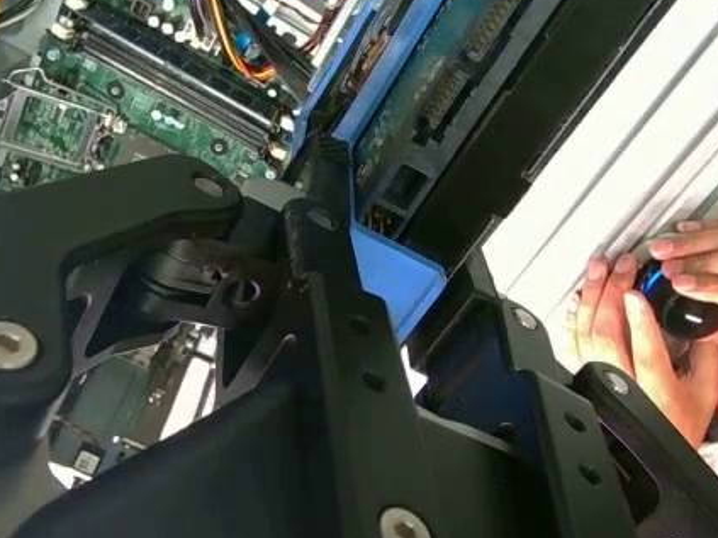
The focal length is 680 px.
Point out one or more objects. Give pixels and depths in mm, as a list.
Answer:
- disk [481,43]: 116 mm

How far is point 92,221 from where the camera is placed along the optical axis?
3.41 inches

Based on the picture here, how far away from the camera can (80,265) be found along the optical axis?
0.083 metres

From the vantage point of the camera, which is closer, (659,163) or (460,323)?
(460,323)

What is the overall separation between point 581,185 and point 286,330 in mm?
416

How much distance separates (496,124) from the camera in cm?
12.1

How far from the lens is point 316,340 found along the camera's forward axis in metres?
0.083

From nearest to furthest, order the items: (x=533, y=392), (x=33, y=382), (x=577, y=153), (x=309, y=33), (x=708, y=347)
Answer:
(x=33, y=382) → (x=533, y=392) → (x=309, y=33) → (x=577, y=153) → (x=708, y=347)

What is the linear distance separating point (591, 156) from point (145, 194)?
1.363 ft

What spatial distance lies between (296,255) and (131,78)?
1.185 feet

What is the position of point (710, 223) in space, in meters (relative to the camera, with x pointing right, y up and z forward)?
(0.243, 0.032, 0.469)

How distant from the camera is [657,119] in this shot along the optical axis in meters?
0.447

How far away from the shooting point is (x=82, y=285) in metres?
0.090

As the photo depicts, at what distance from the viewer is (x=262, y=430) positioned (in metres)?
0.076

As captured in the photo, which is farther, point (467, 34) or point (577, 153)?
point (577, 153)

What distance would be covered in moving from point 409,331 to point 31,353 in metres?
0.075

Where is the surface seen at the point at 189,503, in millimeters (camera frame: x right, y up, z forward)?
(-16, -22, 64)

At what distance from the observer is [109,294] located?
99 millimetres
